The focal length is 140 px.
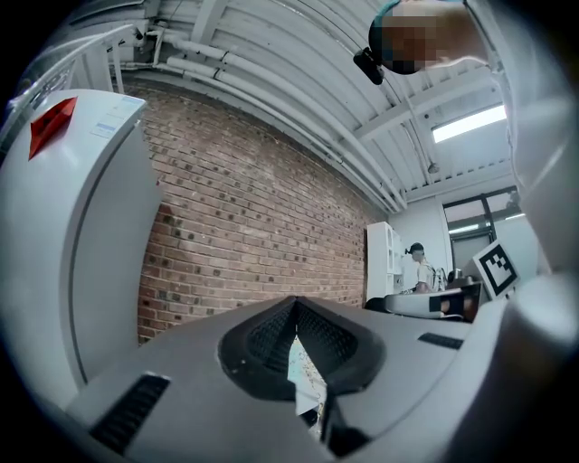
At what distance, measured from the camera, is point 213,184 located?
30.73 inches

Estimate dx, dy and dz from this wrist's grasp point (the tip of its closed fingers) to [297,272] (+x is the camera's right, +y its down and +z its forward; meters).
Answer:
(0.039, 0.270, 0.926)

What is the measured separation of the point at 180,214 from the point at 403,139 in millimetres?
2508

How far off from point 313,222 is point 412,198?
8.214 feet

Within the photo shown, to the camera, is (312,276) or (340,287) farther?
(340,287)

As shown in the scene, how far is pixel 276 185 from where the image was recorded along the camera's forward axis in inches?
41.79

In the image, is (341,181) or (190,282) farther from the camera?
(341,181)

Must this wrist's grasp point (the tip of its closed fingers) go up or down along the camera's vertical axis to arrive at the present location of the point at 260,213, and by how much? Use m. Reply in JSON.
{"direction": "up", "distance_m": 0.175}

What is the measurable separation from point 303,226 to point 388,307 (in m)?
1.008

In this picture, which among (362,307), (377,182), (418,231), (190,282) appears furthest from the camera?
(418,231)

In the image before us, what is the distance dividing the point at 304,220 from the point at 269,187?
40.2 centimetres

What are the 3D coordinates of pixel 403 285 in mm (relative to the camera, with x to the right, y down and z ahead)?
(1907, 926, 1860)

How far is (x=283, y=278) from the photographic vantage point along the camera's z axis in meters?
0.959

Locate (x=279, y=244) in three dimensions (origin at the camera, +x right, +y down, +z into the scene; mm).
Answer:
(-88, 99, 989)

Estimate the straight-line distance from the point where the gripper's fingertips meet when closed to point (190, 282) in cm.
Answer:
79.3

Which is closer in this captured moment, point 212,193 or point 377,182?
point 212,193

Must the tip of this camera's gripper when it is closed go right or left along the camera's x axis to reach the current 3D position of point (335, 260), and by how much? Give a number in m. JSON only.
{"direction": "right", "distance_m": 0.433}

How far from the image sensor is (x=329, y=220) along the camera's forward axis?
1370 mm

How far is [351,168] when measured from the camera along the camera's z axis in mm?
1604

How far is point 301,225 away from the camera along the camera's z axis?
1.143 metres

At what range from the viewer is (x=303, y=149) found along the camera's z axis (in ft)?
4.439

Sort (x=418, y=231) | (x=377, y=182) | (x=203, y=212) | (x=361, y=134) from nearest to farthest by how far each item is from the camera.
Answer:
(x=203, y=212) → (x=361, y=134) → (x=377, y=182) → (x=418, y=231)

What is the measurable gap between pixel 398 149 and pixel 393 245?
1.393 meters

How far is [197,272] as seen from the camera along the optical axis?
25.87 inches

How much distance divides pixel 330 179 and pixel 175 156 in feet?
4.905

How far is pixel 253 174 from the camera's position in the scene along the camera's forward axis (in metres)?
0.960

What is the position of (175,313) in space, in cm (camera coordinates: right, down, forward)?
(-62.5, 44.4, 53.7)
